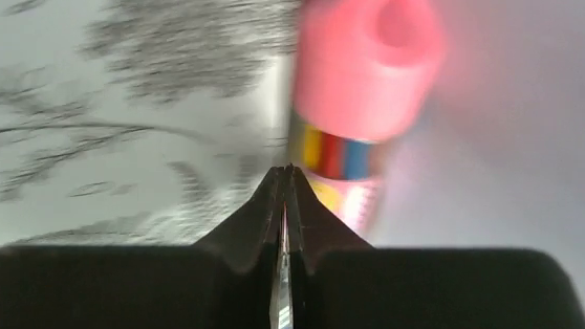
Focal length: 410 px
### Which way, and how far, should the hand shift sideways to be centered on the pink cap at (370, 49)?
Estimate: 0.023 meters to the right.

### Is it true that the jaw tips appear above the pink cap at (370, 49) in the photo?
No.

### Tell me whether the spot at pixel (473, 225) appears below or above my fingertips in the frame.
In the frame, the spot at pixel (473, 225) is below the fingertips.

